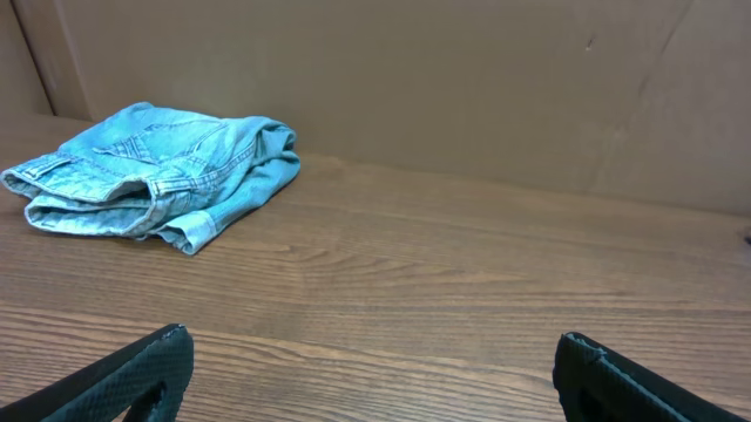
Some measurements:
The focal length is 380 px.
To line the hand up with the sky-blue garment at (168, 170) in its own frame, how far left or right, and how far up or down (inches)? Left 7.8 inches, then down 2.0 inches.
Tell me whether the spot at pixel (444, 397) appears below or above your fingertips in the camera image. Below.
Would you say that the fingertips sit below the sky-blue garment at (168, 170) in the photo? Yes.
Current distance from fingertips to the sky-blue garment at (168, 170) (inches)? 13.2 inches.
